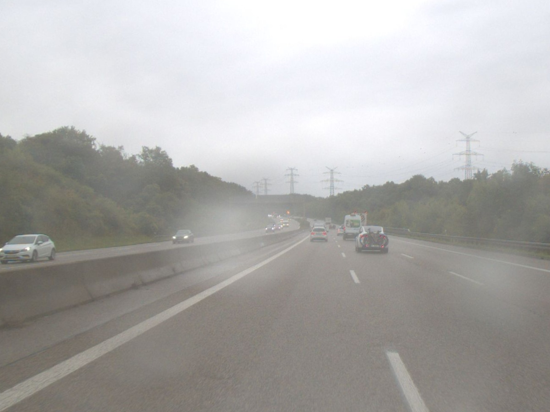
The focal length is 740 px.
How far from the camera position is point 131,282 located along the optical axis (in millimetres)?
18204

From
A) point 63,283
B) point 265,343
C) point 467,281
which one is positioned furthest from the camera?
point 467,281

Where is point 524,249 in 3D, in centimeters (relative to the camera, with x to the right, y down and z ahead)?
(1585, 265, 4577)

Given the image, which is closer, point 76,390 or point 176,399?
point 176,399

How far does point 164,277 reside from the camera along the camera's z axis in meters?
22.0

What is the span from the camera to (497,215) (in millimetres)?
73685

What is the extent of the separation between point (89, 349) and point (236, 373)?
2.62 meters

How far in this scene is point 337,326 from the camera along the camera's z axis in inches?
461

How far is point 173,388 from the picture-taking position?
7.12 metres

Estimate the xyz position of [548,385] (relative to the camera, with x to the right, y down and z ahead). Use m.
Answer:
(2.72, 1.70, 7.10)

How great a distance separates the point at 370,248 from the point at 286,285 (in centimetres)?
2368

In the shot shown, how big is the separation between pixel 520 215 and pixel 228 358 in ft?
184

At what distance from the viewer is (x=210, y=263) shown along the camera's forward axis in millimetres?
29847

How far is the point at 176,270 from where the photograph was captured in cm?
2346

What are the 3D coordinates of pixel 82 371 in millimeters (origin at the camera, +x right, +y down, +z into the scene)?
(-2041, 1686, 8032)

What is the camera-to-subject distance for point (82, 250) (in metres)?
68.4

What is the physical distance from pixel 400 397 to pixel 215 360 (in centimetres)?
273

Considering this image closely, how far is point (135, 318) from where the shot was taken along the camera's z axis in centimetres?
1283

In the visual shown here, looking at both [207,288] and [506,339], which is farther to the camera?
[207,288]

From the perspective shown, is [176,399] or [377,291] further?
[377,291]

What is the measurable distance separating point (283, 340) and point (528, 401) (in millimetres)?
4231

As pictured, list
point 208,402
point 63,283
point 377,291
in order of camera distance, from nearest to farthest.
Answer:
point 208,402
point 63,283
point 377,291

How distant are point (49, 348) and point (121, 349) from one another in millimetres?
942
